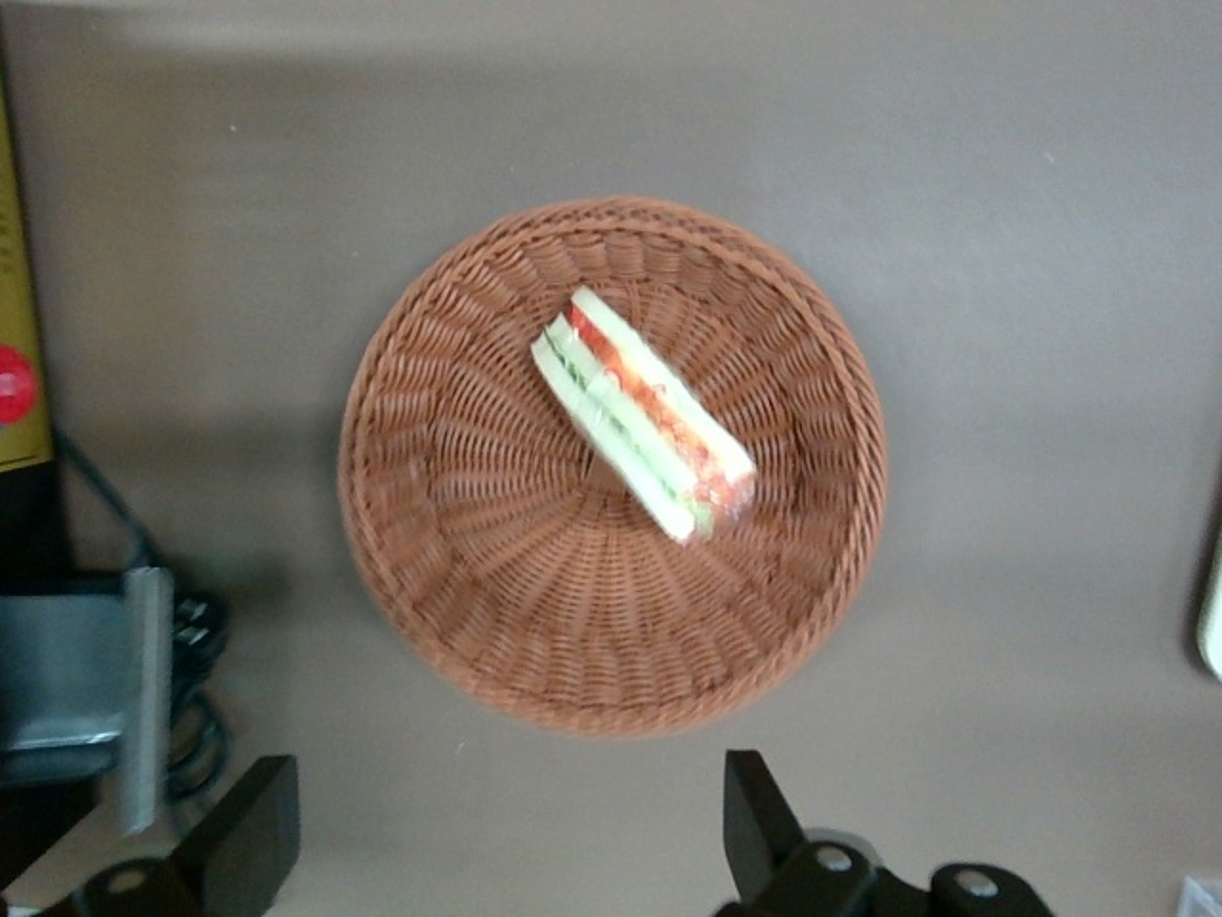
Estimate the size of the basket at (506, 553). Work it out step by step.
True size: about 28.9 cm
Edges: (340, 466), (883, 466)
Apparent size = 883 - 340 = 543 px
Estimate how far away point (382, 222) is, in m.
0.425
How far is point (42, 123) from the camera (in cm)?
41.5
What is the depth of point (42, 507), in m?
0.437
